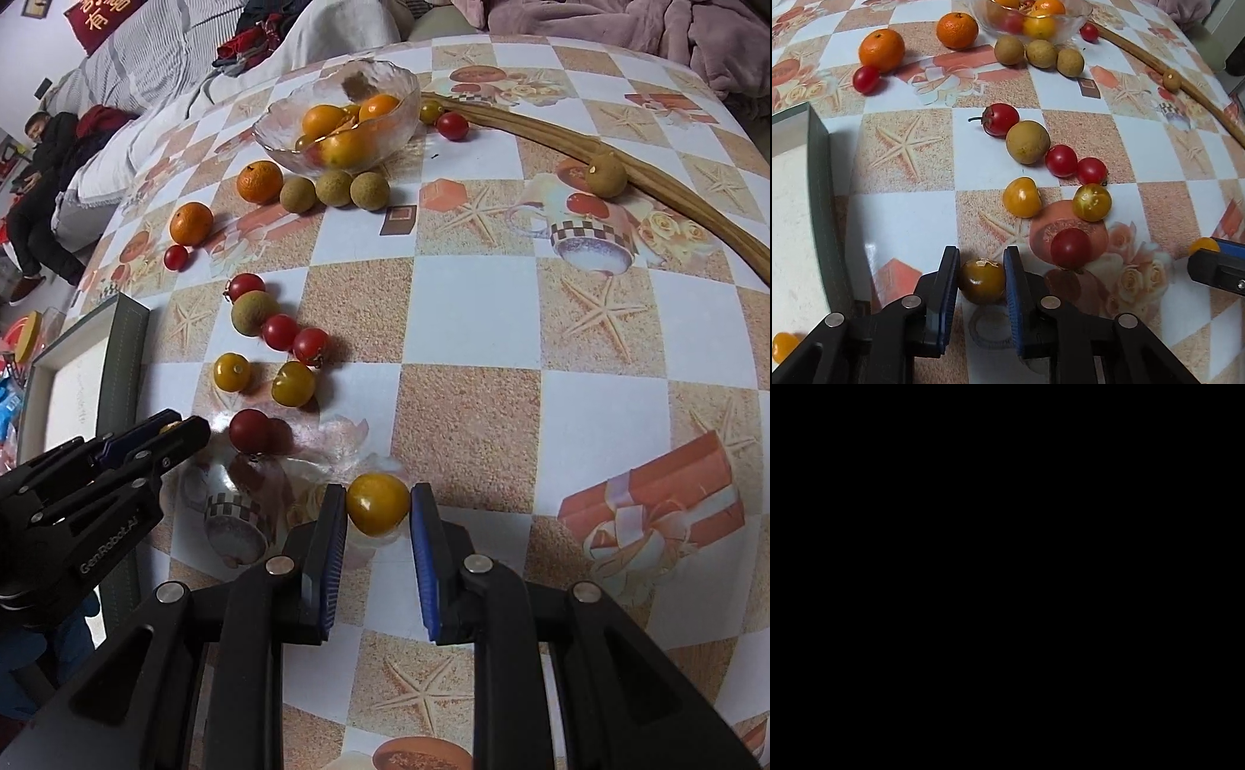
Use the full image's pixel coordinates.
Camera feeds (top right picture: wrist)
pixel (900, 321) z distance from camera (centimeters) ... 6.6
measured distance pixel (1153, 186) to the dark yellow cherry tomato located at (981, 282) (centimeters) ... 15.0
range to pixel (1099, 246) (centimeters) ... 15.0
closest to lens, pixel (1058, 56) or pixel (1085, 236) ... pixel (1085, 236)
